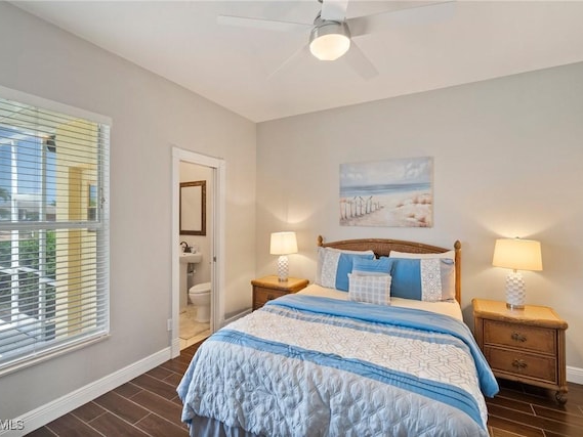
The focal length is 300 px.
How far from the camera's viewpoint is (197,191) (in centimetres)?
461

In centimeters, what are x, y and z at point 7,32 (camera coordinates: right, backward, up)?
(-181, -186, 119)

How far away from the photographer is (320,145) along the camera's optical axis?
3859 millimetres

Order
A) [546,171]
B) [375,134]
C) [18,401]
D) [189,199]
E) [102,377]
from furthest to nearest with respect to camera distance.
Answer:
[189,199] > [375,134] > [546,171] > [102,377] > [18,401]

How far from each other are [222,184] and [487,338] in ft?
10.1

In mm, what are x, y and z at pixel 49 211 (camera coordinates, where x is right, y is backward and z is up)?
(-1711, -2083, 51)

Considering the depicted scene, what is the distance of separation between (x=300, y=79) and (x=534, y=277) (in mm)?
2856

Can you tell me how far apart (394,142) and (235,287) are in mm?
2629

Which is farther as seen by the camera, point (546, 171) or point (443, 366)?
point (546, 171)

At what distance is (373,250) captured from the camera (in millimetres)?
3456

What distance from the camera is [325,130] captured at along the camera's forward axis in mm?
3830

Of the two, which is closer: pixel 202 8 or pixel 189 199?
pixel 202 8

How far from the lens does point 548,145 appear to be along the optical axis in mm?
2837

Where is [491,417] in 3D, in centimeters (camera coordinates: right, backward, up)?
(145, -227, -145)

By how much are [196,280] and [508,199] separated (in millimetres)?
4137

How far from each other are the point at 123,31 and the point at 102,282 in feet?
6.39

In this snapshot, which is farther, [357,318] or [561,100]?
[561,100]

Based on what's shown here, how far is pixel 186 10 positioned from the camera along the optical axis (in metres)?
2.00

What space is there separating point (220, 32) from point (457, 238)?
2.88 meters

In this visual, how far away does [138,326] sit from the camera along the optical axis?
271 cm

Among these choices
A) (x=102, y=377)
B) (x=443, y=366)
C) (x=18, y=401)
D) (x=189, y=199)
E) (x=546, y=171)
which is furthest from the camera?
(x=189, y=199)

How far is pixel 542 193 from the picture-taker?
2.85m

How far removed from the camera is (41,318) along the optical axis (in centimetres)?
204
